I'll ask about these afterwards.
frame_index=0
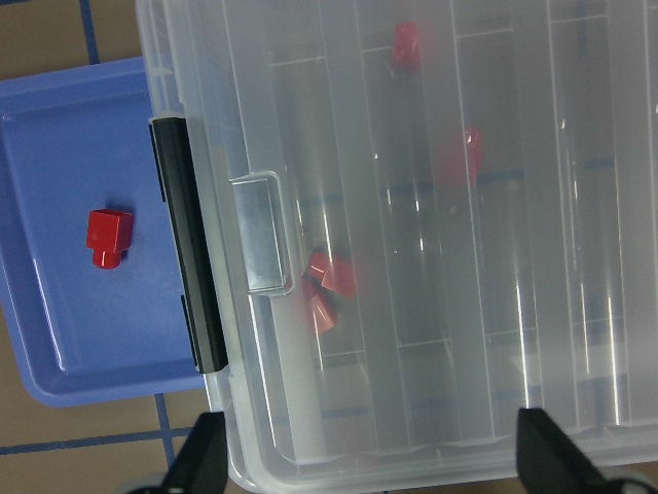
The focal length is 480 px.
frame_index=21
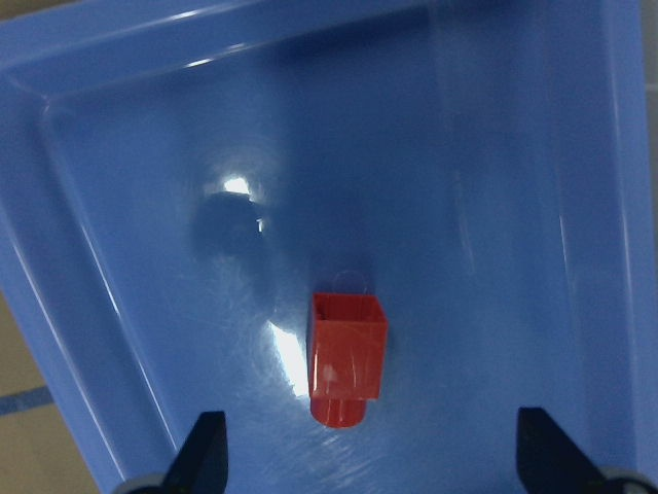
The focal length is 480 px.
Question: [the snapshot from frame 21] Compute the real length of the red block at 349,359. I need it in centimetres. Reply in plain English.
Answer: The estimated length of the red block at 349,359 is 6.2 cm.

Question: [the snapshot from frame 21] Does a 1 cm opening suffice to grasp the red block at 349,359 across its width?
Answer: no

